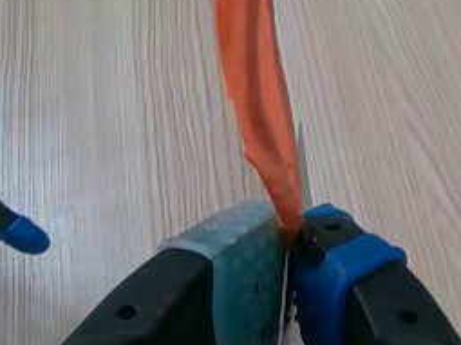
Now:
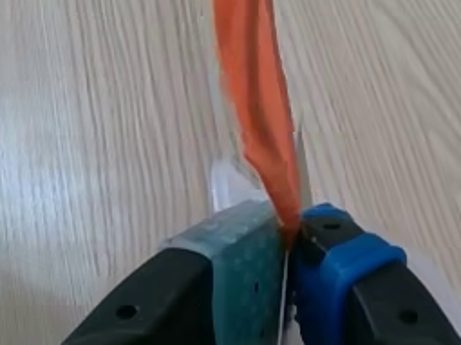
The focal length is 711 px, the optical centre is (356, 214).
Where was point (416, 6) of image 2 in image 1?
[442, 134]
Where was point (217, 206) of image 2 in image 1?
hidden
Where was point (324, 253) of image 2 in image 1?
on the gripper
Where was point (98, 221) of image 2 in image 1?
hidden
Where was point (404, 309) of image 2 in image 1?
on the gripper
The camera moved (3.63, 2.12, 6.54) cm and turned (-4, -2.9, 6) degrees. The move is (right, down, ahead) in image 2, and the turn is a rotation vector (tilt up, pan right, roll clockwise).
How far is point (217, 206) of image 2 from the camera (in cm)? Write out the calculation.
In image 1: hidden, so can't triangulate
Estimated depth ~ 32.0 cm
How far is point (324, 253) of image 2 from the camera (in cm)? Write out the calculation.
In image 1: it moves with the camera, so can't triangulate
Estimated depth ~ 10.8 cm
